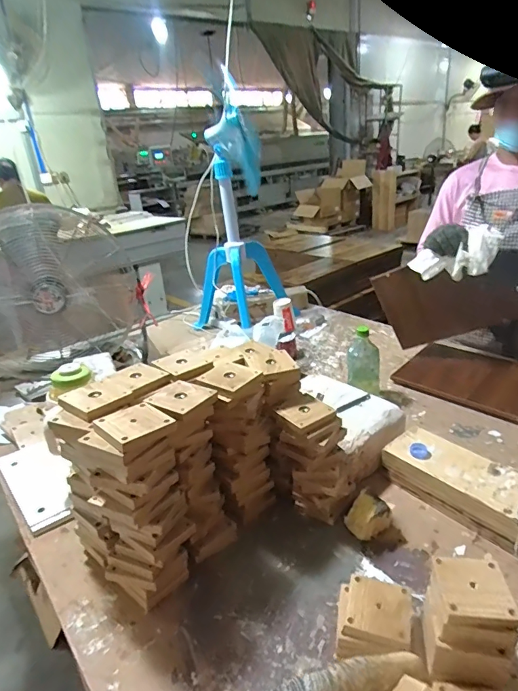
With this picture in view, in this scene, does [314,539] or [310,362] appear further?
[310,362]

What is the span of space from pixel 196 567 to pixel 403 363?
33.46 inches

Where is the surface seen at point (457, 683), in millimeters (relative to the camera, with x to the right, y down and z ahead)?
(238, 404, 523)

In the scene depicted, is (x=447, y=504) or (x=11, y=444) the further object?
(x=11, y=444)

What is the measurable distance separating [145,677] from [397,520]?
0.476 meters

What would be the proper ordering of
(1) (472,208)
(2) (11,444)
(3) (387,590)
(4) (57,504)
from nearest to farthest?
1. (3) (387,590)
2. (4) (57,504)
3. (2) (11,444)
4. (1) (472,208)

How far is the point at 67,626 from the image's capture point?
0.628 m

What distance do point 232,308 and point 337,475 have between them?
39.43 inches

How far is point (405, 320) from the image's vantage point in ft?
4.004

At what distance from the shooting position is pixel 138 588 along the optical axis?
650mm

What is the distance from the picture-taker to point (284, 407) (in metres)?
0.780

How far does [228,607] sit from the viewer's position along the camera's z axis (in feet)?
2.142

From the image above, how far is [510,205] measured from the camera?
1.153 metres

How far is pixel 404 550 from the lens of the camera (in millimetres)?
739

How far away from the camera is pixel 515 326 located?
1.225 meters

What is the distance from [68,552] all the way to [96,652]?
0.207 meters

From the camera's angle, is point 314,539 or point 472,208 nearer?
point 314,539

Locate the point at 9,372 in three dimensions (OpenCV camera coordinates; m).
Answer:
(-0.790, 0.085, 1.382)

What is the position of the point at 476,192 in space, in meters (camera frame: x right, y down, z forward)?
(0.604, -0.425, 1.215)

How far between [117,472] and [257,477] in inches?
12.11

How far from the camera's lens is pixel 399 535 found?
0.756 metres

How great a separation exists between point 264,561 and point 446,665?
0.300 m

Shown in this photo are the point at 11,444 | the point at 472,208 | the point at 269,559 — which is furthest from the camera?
the point at 472,208
